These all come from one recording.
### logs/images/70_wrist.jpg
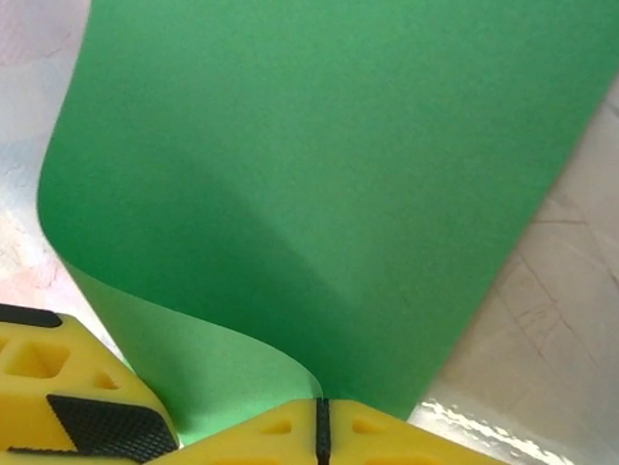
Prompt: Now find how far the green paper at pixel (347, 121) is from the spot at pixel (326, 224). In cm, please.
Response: 1.9

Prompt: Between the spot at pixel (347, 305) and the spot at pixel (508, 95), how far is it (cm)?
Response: 4.8

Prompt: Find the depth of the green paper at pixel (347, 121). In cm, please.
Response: 8.1

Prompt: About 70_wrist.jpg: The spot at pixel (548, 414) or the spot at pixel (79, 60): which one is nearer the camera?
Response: spot at pixel (548, 414)

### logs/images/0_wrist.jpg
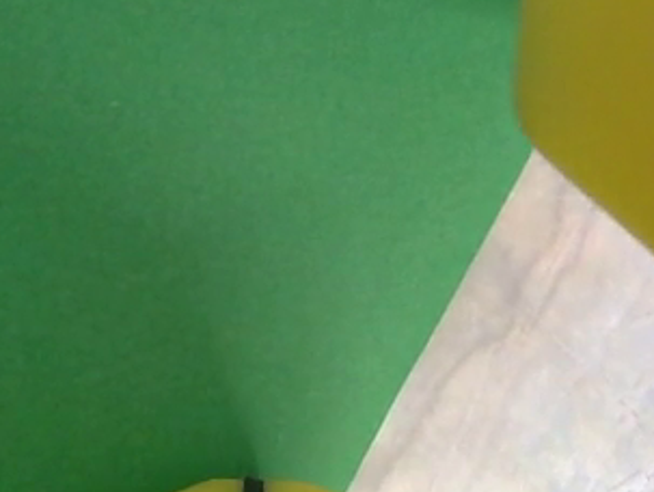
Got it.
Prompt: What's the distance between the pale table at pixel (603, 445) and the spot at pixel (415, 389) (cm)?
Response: 3.5

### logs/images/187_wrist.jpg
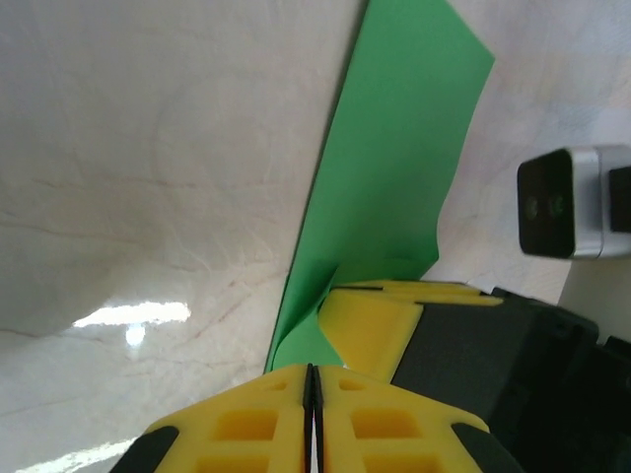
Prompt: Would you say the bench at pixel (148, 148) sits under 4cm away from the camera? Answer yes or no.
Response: no

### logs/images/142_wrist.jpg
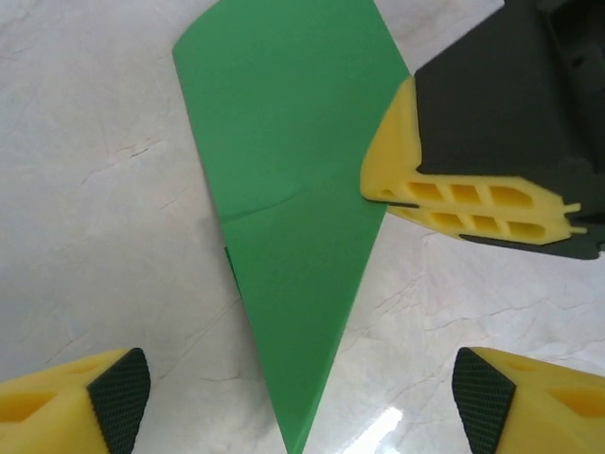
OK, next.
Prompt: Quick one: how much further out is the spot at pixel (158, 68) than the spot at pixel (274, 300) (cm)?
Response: 3.8

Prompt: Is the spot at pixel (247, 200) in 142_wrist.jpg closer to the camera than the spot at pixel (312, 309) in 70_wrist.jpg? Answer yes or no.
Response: no

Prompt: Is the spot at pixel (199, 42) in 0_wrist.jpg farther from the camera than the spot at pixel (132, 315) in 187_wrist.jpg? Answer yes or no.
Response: no

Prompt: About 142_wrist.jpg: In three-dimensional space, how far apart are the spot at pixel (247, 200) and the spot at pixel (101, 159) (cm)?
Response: 6.6

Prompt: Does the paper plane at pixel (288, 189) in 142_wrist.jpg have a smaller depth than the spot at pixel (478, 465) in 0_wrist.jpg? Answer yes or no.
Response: no

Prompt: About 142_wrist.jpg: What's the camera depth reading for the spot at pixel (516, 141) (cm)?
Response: 8.4

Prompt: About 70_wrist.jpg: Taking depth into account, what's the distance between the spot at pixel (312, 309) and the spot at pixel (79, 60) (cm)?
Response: 7.8

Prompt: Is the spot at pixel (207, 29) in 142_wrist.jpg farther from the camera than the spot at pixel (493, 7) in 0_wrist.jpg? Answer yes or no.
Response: yes

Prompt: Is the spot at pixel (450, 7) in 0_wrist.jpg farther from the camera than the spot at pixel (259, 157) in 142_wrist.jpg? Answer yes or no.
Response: no

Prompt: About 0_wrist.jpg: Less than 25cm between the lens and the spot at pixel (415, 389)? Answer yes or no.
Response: yes

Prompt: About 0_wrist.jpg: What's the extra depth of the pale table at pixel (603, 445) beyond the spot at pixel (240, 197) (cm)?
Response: 3.6

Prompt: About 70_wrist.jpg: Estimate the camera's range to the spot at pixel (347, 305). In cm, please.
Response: 9.5

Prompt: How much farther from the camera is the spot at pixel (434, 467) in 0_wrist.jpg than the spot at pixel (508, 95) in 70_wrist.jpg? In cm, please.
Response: 4.4

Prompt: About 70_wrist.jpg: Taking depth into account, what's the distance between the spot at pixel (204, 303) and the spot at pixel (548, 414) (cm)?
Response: 7.4

